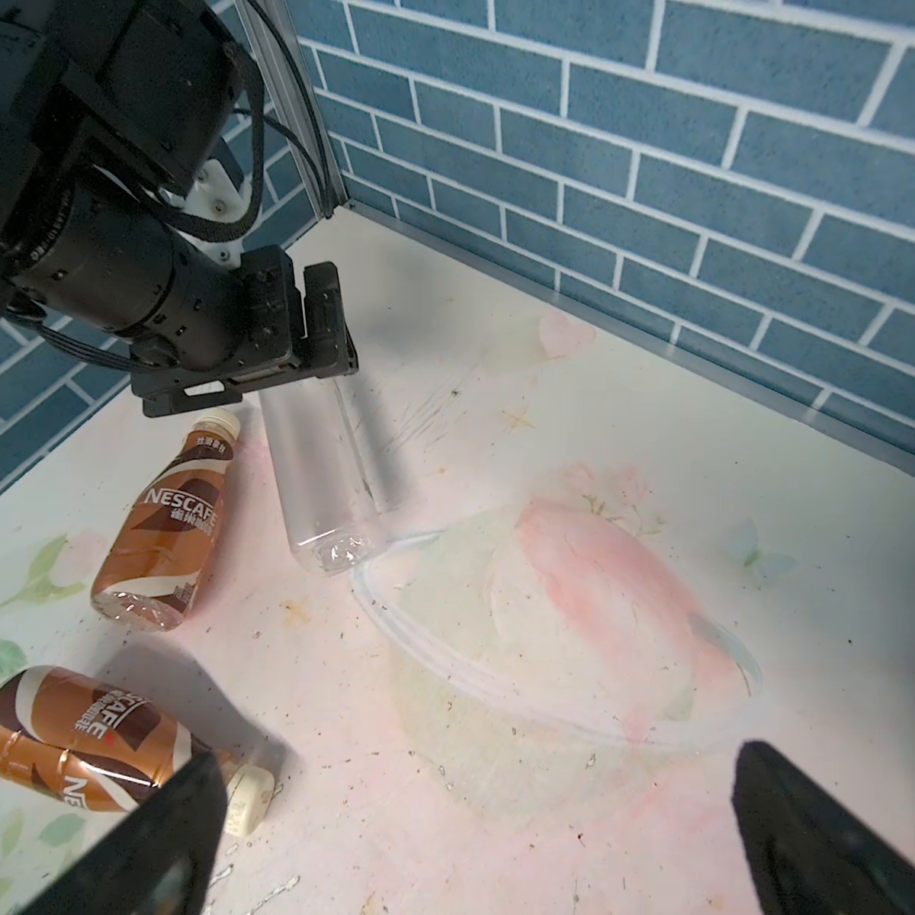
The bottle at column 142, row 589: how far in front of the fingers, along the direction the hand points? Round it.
20 centimetres
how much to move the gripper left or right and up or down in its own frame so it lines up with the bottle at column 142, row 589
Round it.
left: 21 centimetres and down: 12 centimetres
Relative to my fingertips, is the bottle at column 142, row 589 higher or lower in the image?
higher
